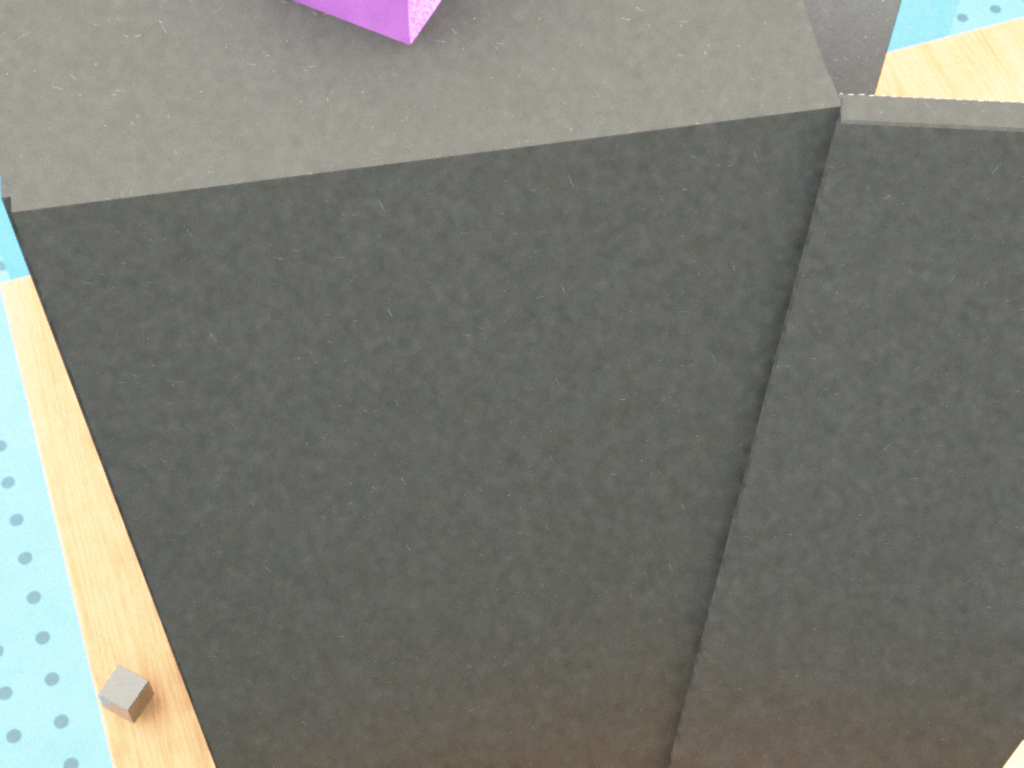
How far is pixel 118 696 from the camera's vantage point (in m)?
1.241

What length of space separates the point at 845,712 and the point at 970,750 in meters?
0.107

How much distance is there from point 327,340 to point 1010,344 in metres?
0.289

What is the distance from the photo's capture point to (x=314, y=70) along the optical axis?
0.647 meters

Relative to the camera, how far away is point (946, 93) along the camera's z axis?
1574mm

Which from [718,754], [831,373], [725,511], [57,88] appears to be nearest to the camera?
[57,88]

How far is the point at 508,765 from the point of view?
1.179 meters

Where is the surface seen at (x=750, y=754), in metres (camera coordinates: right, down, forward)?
(0.160, 0.248, 1.191)

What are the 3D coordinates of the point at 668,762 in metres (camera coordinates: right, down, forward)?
(0.108, 0.262, 1.231)

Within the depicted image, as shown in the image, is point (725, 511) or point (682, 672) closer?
point (725, 511)

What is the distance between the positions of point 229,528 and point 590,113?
0.986 ft

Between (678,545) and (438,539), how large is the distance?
13.5 centimetres

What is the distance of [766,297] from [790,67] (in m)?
0.121

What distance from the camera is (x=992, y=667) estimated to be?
3.438 feet

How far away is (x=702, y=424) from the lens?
826 millimetres

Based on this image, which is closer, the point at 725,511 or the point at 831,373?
the point at 831,373

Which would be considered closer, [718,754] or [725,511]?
[725,511]

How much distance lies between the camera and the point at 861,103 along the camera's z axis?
2.108 ft

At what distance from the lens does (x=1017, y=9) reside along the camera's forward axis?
2.637m

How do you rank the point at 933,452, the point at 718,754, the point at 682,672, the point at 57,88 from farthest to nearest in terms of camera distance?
the point at 718,754
the point at 682,672
the point at 933,452
the point at 57,88

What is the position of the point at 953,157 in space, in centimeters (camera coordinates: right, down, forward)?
(16.2, -8.3, 65.2)

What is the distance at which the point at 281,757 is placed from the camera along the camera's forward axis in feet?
3.590

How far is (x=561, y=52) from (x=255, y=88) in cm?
11.2
